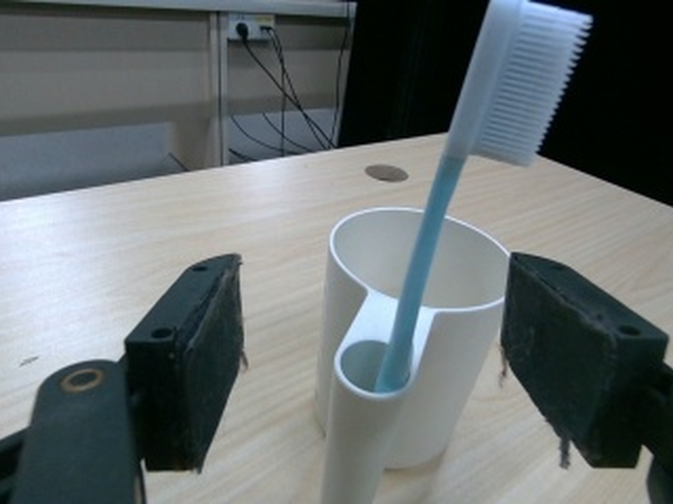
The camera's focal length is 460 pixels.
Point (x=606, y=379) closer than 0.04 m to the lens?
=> Nope.
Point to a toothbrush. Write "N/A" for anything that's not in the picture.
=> (x=440, y=198)
